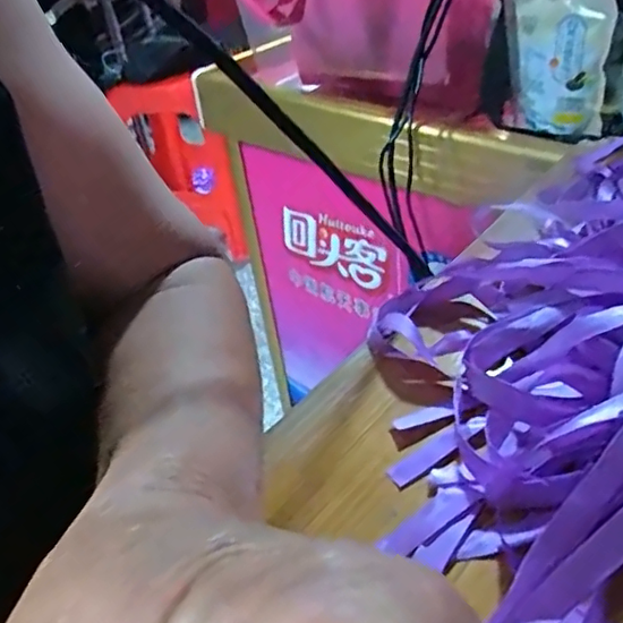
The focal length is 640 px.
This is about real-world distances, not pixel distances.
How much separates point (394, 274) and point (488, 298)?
1.300 ft

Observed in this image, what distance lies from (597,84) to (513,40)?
0.074 meters

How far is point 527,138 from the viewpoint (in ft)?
1.627

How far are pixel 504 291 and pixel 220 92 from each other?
0.554m

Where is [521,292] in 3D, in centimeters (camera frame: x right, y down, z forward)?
(9.4, -0.8, 28.5)

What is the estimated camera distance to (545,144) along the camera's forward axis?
0.487 metres

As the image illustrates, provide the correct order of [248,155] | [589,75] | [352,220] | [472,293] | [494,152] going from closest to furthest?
[472,293] → [589,75] → [494,152] → [352,220] → [248,155]

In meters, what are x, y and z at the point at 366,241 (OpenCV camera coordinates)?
(0.059, -0.075, 0.693)

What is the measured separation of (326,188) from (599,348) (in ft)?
1.631

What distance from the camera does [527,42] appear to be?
48.5cm

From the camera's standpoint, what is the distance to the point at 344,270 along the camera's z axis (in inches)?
29.58

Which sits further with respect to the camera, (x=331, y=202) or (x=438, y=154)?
(x=331, y=202)

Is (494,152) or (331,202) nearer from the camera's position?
(494,152)

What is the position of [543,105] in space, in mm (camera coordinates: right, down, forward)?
(183, -162, 502)

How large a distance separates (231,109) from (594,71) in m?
0.419

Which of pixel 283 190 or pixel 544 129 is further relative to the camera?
pixel 283 190

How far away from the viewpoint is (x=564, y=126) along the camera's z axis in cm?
49.7

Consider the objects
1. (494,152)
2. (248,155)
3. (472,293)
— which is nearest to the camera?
(472,293)

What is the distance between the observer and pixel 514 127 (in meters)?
0.530

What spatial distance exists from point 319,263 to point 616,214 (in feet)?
1.610

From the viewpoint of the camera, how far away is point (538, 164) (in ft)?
1.601

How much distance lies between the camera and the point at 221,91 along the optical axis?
2.447 feet

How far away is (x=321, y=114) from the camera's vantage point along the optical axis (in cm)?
65.8
